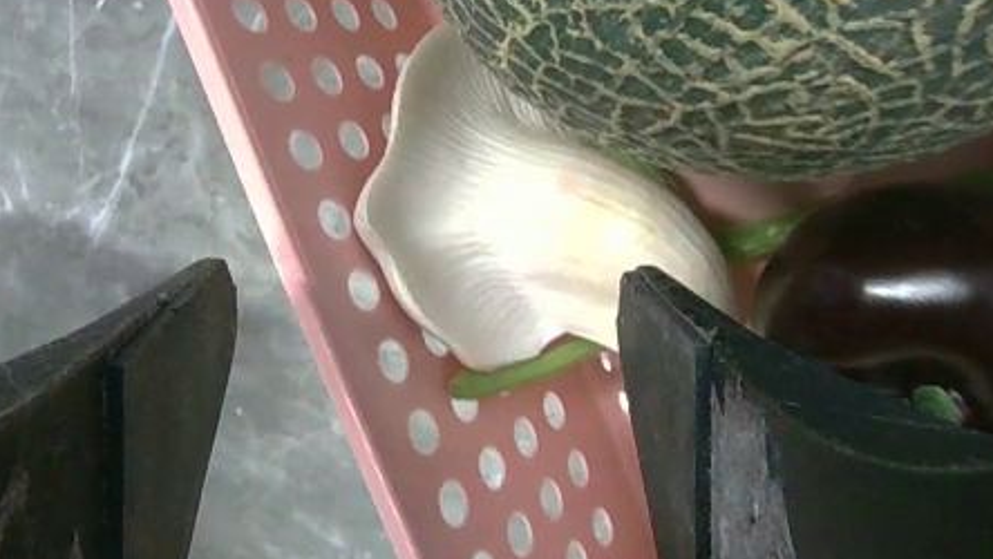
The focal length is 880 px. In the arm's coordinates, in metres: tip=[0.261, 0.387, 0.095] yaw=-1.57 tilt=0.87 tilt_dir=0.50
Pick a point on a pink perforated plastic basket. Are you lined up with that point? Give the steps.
Pink perforated plastic basket: at (287, 70)
Spot straight below the gripper: (516, 244)
Error right in the image ≈ -0.042 m
Error up in the image ≈ 0.033 m
Image right, in the arm's axes = (cos(yaw), sin(yaw)) = (cos(-1.57), sin(-1.57)) = (0.001, -1.000)
Image up, in the arm's axes = (-sin(yaw), cos(yaw)) = (1.000, 0.001)
Move = error right × image right + error up × image up = -0.042 × (0.001, -1.000) + 0.033 × (1.000, 0.001) = (0.033, 0.042) m
Target = tip + move = (0.261, 0.387) + (0.033, 0.042) = (0.294, 0.429) m
Length of the move = √(0.033² + 0.042²) = 0.053 m
Lined up (within 0.02 m)? 0.053 ≥ 0.02, so no
